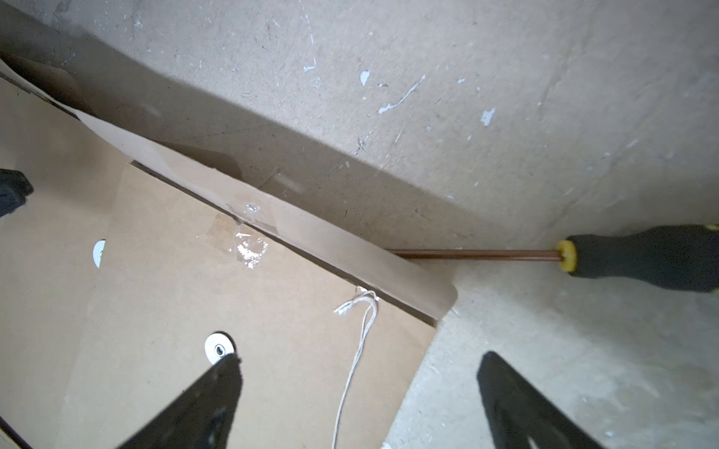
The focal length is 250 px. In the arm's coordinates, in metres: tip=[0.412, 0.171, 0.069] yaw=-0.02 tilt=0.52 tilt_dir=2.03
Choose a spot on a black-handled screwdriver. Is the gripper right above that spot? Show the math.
Black-handled screwdriver: pixel (641, 256)
Going straight down, the gripper lands at: (384, 314)
Error right in the picture: about 0.109 m
Error up in the picture: about 0.038 m
Picture right, in the arm's axes = (cos(yaw), sin(yaw)) = (cos(-0.02), sin(-0.02)) = (1.000, -0.020)
Picture up, in the arm's axes = (-sin(yaw), cos(yaw)) = (0.020, 1.000)
Move = error right * picture right + error up * picture up = 0.109 * (1.000, -0.020) + 0.038 * (0.020, 1.000) = (0.110, 0.036) m
New position = tip + move = (0.412, 0.171) + (0.110, 0.036) = (0.522, 0.207) m
Distance to move = sqrt(0.110^2 + 0.036^2) = 0.116 m
Lined up (within 0.02 m)? 0.116 >= 0.02, so no
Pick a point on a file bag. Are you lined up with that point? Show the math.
File bag: pixel (195, 291)
Going straight down, the gripper lands at: (384, 314)
Error right in the picture: about -0.139 m
Error up in the picture: about 0.003 m
Picture right, in the arm's axes = (cos(yaw), sin(yaw)) = (cos(-0.02), sin(-0.02)) = (1.000, -0.020)
Picture up, in the arm's axes = (-sin(yaw), cos(yaw)) = (0.020, 1.000)
Move = error right * picture right + error up * picture up = -0.139 * (1.000, -0.020) + 0.003 * (0.020, 1.000) = (-0.139, 0.006) m
New position = tip + move = (0.412, 0.171) + (-0.139, 0.006) = (0.273, 0.177) m
Distance to move = sqrt((-0.139)^2 + 0.006^2) = 0.139 m
Lined up (within 0.02 m)? 0.139 >= 0.02, so no
